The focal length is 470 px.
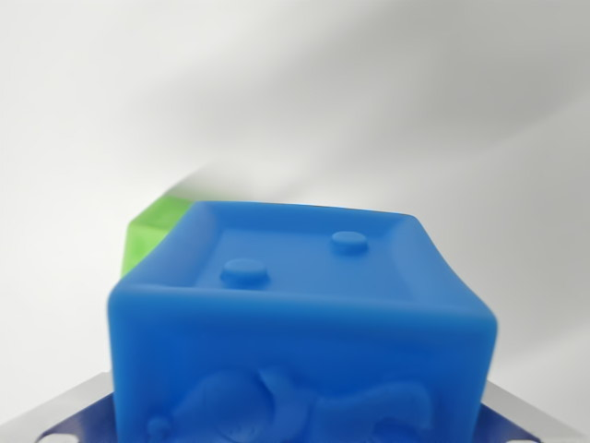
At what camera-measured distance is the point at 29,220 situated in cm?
26.5

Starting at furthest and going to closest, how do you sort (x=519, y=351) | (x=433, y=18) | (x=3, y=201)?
(x=519, y=351) > (x=3, y=201) > (x=433, y=18)

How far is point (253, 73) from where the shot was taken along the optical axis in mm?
240

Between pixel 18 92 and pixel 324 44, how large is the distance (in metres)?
0.161

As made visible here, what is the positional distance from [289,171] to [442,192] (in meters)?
0.085

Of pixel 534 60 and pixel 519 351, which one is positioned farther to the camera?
pixel 519 351

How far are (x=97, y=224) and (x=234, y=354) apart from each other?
224 millimetres

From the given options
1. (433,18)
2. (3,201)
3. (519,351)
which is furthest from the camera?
(519,351)

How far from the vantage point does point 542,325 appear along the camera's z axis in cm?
28.1

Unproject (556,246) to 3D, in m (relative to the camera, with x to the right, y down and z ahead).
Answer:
(0.144, 0.014, 0.266)

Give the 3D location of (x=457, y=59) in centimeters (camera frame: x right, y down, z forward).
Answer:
(7.8, -8.2, 23.6)

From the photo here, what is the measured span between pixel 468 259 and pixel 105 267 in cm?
21.0

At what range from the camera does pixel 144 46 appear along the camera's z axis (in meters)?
0.237

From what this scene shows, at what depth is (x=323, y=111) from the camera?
24.5cm

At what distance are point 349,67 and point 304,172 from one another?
58 mm

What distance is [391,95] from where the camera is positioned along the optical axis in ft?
0.794

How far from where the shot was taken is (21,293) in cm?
27.9

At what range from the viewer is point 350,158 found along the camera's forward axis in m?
0.252

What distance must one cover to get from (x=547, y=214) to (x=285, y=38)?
0.171m

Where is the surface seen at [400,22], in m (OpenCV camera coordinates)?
(0.048, -0.099, 0.232)

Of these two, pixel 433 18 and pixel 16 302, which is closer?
pixel 433 18

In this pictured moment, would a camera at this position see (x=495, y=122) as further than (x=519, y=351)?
No

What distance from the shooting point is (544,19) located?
0.755 ft
